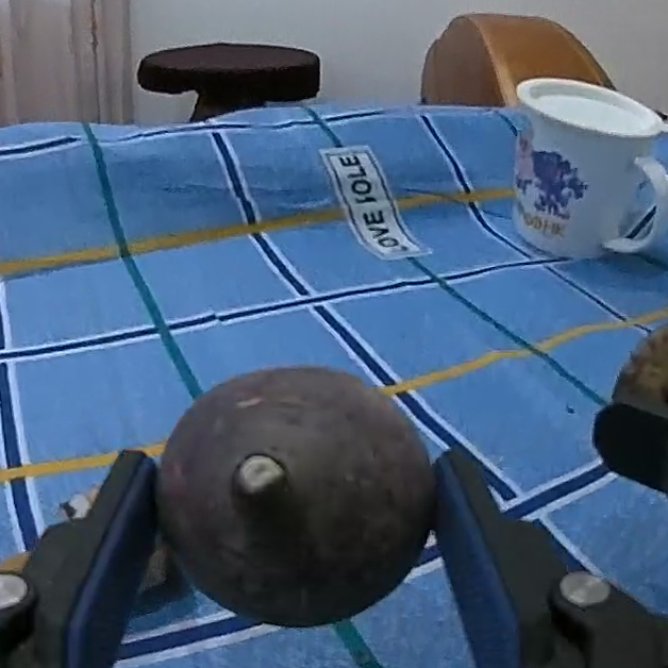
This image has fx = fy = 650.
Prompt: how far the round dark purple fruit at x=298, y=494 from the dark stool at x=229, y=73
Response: 1.956 m

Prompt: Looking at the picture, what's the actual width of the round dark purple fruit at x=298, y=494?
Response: 0.047 m

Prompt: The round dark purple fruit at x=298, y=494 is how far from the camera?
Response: 0.095 m

